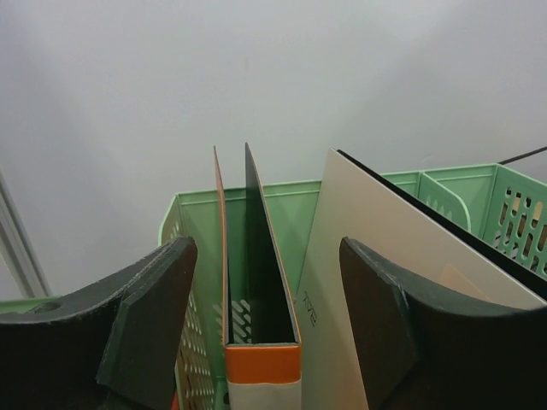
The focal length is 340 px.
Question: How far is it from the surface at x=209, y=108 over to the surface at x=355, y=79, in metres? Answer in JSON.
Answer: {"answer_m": 0.218}

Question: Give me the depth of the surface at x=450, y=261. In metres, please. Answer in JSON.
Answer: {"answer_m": 0.158}

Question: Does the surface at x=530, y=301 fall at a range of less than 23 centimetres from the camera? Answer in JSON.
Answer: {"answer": true}

